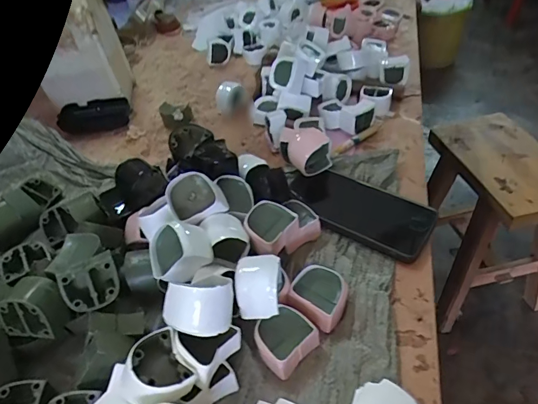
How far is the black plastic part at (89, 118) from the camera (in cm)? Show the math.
Edges: (56, 122), (130, 111)
Physical size ~ 12.0 cm
Size in the image = sqrt((130 - 56)**2 + (122 - 111)**2) = 75 px
Focal length ~ 410 px
Depth = focal length * physical size / size in the image = 410 * 12.0 / 75 = 65.6 cm
